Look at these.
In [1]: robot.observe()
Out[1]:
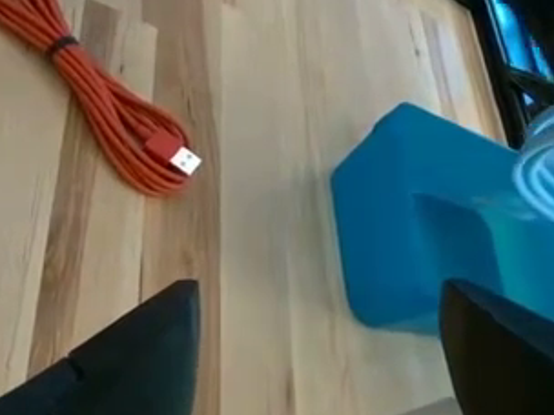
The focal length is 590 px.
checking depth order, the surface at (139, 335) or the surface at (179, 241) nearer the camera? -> The surface at (139, 335)
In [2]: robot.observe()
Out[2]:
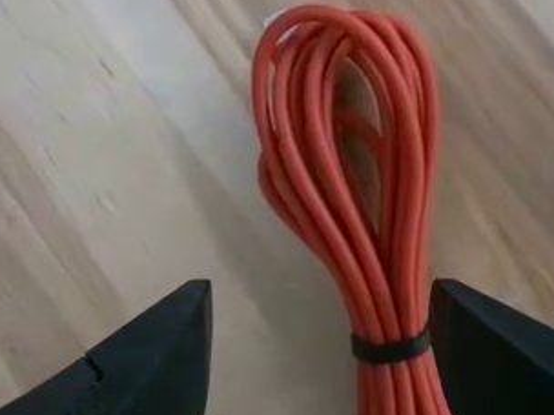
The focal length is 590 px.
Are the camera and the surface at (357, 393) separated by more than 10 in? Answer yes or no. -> No
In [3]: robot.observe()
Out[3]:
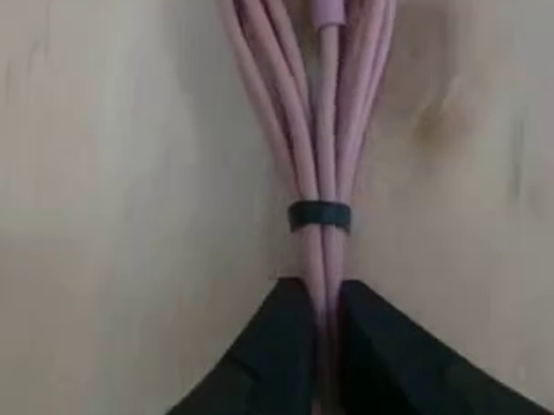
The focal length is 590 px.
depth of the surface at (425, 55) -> 5 in
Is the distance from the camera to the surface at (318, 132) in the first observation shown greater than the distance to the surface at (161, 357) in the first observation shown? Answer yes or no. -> Yes
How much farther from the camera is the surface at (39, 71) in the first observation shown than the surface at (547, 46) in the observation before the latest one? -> 6 in
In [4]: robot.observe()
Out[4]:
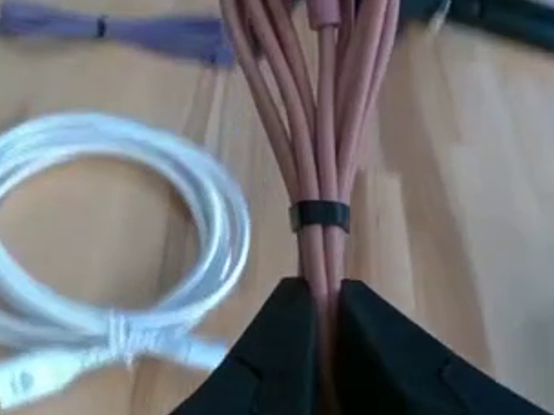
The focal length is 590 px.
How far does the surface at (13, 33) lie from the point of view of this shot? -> 14 in
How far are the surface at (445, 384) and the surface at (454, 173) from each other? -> 14 in
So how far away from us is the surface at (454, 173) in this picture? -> 16 in
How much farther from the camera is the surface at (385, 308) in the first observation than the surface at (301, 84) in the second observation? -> 8 in
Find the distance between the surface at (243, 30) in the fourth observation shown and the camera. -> 4 in
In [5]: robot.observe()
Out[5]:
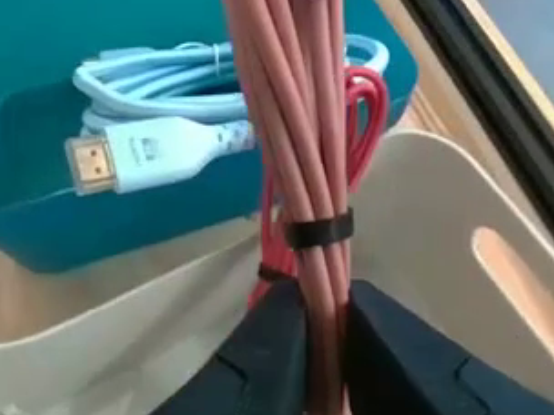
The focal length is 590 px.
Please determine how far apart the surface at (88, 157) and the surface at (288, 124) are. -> 3 in
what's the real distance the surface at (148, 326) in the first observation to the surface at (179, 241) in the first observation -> 8 in
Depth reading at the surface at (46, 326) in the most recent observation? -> 9 in
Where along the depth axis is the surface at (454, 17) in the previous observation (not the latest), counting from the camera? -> 21 in
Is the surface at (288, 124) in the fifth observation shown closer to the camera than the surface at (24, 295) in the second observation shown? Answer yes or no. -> Yes
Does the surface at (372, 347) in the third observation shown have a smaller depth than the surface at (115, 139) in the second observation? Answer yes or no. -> Yes
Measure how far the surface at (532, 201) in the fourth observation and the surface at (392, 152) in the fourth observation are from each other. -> 4 in
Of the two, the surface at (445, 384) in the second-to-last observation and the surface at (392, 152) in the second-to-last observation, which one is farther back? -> The surface at (392, 152) in the second-to-last observation
